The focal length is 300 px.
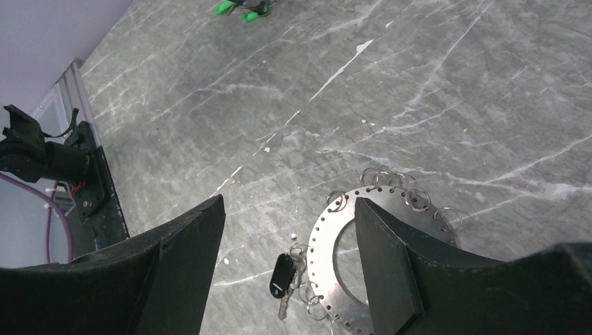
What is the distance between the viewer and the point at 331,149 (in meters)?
0.334

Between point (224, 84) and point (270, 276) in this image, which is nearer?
point (270, 276)

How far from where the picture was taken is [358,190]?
30.6 centimetres

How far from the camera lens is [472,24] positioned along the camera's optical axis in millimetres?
297

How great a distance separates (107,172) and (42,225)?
0.641ft

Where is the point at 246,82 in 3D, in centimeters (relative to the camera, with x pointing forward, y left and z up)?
(41.9, 7.7, 11.5)

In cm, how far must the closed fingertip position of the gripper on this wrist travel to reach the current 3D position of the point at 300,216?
18.5

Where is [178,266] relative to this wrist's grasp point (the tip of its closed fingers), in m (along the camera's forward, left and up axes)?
(-0.055, 0.033, -0.013)

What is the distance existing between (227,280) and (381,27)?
0.341 m

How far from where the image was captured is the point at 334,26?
1.225 feet

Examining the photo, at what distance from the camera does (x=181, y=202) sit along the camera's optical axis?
1.373ft

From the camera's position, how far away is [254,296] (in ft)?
1.091

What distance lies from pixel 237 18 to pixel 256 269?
1.194 feet

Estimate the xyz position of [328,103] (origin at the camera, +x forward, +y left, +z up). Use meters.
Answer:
(0.350, -0.031, 0.072)

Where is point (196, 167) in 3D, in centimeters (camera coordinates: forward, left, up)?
(42.2, 14.6, -0.1)

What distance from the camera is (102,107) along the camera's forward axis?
0.577m

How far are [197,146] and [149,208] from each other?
0.119m

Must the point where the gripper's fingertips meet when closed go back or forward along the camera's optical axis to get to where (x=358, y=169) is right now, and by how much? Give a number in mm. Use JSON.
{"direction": "forward", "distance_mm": 165}

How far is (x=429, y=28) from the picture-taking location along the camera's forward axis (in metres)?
0.317

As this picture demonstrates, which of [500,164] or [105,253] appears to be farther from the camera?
[500,164]

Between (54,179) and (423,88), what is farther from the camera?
(54,179)

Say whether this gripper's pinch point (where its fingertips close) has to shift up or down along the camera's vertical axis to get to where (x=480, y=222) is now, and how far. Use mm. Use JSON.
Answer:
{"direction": "down", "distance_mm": 29}

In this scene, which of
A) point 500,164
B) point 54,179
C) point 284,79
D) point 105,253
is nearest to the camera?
point 105,253

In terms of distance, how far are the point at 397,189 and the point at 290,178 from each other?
120 mm

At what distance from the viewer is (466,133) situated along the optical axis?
0.905 feet

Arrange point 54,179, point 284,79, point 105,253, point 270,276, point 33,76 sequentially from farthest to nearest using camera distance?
point 33,76 > point 54,179 > point 284,79 > point 270,276 > point 105,253

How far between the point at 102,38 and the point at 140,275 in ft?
2.580
